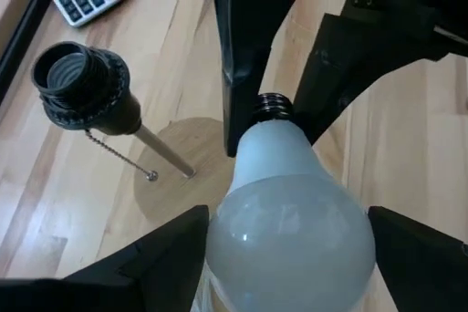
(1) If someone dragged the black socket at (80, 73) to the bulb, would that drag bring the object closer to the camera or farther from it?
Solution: closer
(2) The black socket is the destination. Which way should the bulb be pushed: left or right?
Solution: left
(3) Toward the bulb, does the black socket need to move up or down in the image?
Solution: down
